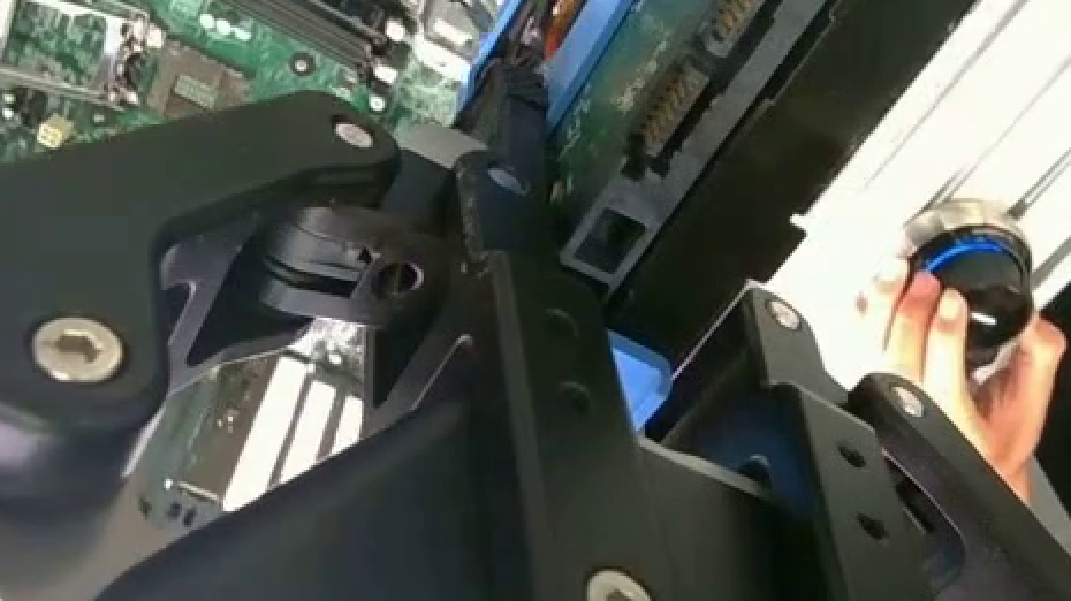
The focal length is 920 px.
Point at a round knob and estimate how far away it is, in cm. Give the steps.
Pixel: (966, 245)
Edge pixels: (941, 204), (1017, 333)
Apparent size = sqrt((1017 - 941)^2 + (333 - 204)^2) = 150 px
Real size ≈ 7.4 cm
Depth = focal length * real size / apparent size = 920 * 7.4 / 150 = 45.4 cm
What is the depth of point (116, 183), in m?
0.082
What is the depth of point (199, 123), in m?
0.096
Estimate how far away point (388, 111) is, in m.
0.438
